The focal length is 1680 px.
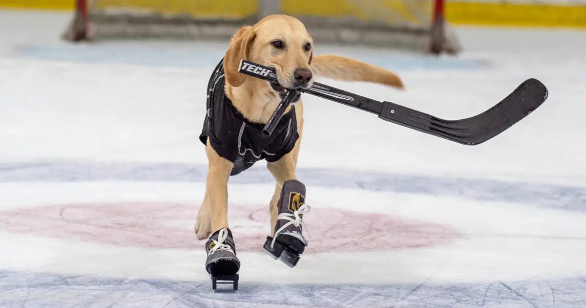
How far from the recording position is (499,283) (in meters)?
4.95

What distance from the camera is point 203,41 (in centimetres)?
1675

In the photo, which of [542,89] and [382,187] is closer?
[542,89]

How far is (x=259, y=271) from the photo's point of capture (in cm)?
507

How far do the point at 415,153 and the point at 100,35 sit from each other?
767cm

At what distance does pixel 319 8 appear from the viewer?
651 inches

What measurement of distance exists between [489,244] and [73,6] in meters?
15.4

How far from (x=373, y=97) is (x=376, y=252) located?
6103 millimetres

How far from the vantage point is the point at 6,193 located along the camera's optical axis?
6.73 m

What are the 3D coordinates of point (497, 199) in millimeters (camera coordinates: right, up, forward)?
(863, -193, 7074)

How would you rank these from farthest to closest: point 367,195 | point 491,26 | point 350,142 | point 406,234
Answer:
point 491,26 → point 350,142 → point 367,195 → point 406,234

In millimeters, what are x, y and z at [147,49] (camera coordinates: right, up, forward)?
(-1356, 978, 15641)

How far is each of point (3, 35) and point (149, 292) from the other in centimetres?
1221

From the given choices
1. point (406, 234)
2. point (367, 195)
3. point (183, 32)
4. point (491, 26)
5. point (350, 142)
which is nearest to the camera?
point (406, 234)

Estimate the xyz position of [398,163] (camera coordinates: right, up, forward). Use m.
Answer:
(0.52, -0.05, 8.25)

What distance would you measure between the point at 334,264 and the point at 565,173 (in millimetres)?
2959

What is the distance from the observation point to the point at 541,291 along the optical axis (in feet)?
15.6

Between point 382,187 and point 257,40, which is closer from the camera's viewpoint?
point 257,40

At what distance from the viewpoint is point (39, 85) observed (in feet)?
38.2

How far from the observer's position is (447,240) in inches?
231

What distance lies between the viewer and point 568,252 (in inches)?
221

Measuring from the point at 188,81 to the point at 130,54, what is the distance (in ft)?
8.16

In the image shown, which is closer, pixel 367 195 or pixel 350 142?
pixel 367 195
